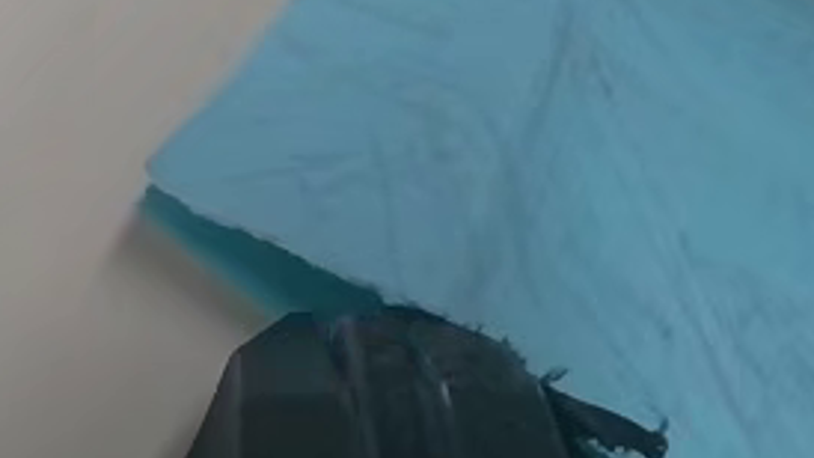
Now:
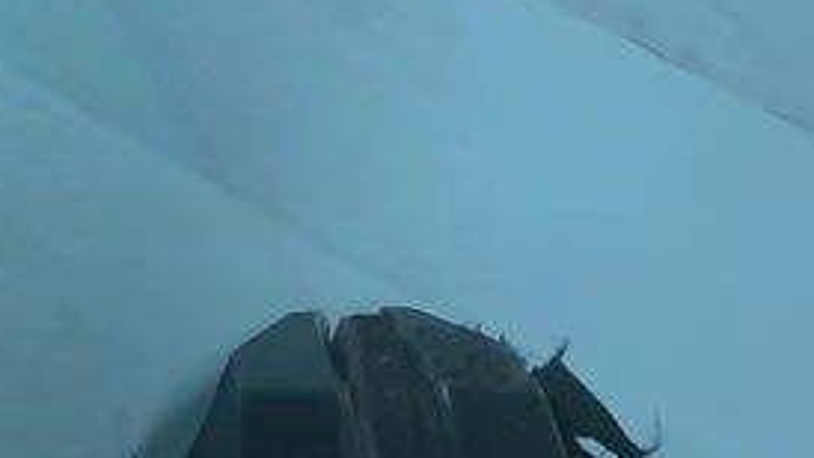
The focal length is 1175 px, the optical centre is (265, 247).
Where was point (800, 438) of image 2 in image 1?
out of view
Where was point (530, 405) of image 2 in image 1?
on the gripper
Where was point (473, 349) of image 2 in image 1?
on the gripper
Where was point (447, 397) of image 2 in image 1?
on the gripper
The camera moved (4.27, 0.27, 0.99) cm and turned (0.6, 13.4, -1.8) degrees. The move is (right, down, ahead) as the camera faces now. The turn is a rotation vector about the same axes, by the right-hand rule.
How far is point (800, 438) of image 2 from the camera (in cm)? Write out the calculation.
In image 1: out of view, so can't triangulate
Depth ≈ 10.2 cm
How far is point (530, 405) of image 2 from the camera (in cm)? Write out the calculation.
In image 1: it moves with the camera, so can't triangulate
Depth ≈ 7.2 cm
